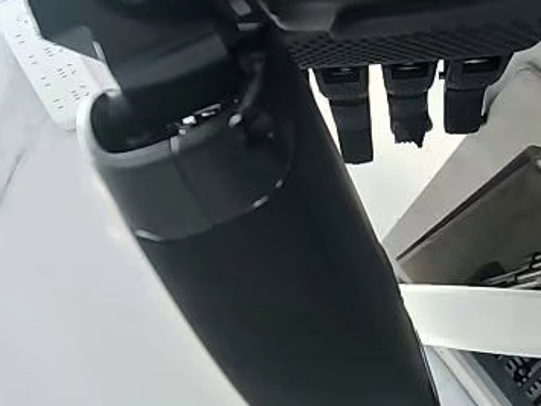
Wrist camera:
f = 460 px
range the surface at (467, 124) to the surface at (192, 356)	487 millimeters
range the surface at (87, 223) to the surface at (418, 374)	584 millimeters
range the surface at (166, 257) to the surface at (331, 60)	47 millimeters
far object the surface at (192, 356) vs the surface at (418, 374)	the surface at (192, 356)
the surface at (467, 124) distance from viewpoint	145 millimeters
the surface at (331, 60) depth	85 millimeters
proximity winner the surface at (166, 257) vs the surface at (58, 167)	the surface at (166, 257)
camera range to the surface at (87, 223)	607 millimeters
